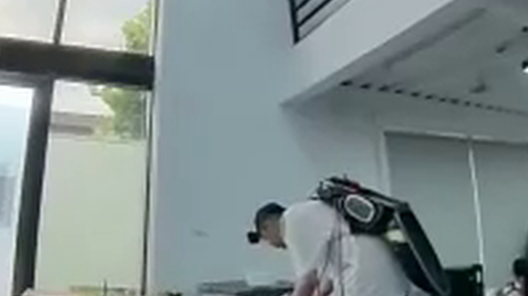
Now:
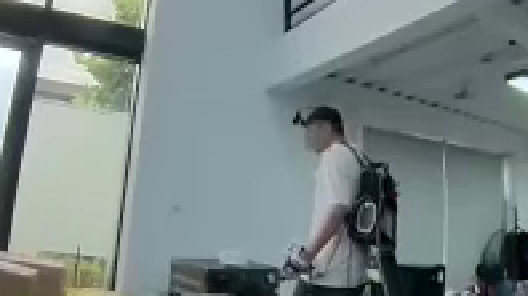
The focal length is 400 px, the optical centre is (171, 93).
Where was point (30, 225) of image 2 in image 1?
[55, 261]
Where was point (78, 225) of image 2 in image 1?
[103, 258]
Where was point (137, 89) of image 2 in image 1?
[151, 115]
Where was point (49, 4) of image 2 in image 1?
[57, 39]
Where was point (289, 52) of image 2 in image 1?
[300, 63]
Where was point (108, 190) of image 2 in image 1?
[130, 220]
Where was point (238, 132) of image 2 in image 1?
[257, 149]
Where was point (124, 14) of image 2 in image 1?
[133, 43]
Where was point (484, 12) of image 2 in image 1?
[491, 1]
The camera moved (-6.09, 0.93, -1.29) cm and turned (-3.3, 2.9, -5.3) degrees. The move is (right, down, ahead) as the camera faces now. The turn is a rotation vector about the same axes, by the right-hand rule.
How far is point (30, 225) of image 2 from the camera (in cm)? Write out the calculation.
Match in image 1: (55, 261)
Lens distortion: too large to triangulate
Estimated depth ≈ 304.4 cm
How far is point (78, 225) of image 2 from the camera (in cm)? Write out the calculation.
Match in image 1: (103, 258)
Lens distortion: too large to triangulate
Estimated depth ≈ 316.1 cm
